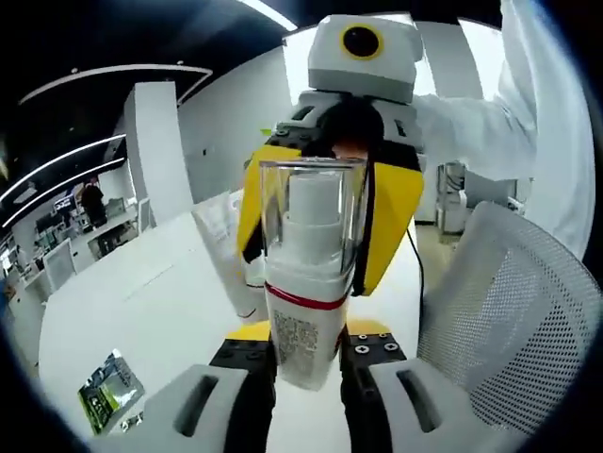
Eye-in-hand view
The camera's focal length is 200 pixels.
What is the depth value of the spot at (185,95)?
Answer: roughly 2.81 m
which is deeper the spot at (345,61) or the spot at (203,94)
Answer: the spot at (203,94)
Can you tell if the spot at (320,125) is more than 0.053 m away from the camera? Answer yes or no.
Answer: yes
